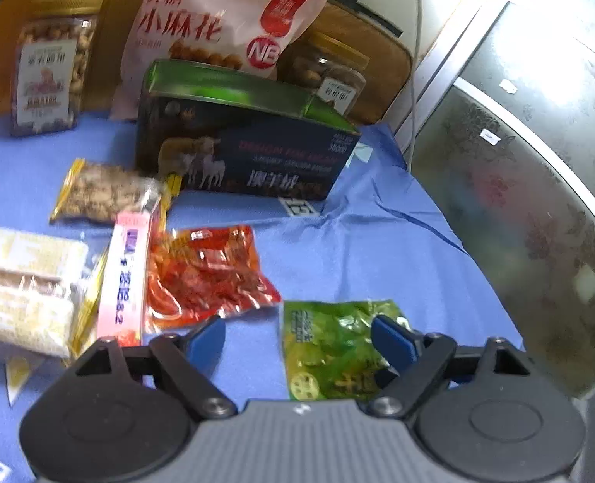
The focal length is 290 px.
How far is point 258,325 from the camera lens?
171 millimetres

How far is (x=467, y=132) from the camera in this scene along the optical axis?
47.4 cm

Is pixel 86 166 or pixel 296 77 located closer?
pixel 86 166

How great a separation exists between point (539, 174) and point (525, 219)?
0.287ft

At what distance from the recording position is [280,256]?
220mm

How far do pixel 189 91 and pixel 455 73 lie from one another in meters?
0.515

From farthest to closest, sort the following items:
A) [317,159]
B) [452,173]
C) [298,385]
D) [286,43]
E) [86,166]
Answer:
[452,173]
[286,43]
[317,159]
[86,166]
[298,385]

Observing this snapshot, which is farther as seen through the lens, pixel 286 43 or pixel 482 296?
pixel 482 296

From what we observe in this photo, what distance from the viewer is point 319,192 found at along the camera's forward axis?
0.303 metres

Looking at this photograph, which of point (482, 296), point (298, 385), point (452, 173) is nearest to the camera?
point (298, 385)

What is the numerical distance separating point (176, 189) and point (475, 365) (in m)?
0.219

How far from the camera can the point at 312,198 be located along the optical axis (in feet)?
1.002

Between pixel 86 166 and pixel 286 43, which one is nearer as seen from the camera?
pixel 86 166

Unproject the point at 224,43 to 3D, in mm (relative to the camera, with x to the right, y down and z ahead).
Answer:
(-82, -221, 257)

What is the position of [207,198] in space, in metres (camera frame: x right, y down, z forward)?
(-0.077, -0.037, 0.237)

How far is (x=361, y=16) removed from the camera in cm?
36.8

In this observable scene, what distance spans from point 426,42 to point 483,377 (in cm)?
66.2

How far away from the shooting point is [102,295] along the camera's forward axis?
11.5cm

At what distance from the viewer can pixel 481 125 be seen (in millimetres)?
447

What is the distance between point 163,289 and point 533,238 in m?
0.559

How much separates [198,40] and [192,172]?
16.5cm

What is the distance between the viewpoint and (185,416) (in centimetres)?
5.2

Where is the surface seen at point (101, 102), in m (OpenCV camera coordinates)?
(-0.255, -0.183, 0.279)
